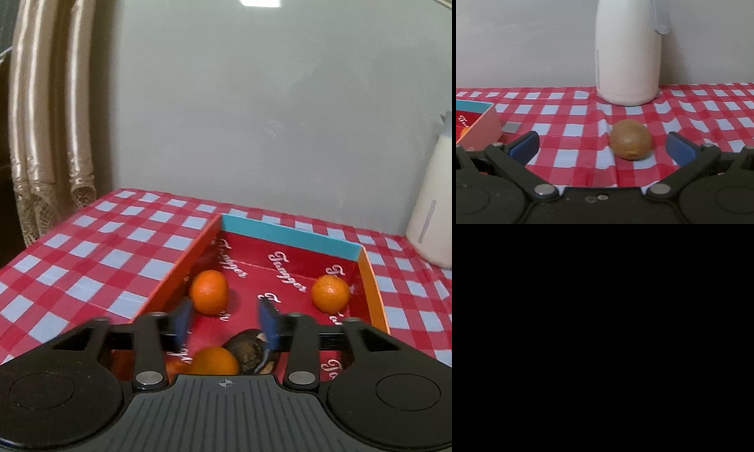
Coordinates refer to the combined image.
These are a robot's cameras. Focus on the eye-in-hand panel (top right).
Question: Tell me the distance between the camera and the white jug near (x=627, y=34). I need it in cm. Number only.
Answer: 30.4

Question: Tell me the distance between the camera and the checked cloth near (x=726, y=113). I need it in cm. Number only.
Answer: 31.1

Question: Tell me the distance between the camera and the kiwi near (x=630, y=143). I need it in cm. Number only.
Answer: 22.0

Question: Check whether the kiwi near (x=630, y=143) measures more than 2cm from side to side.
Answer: Yep.

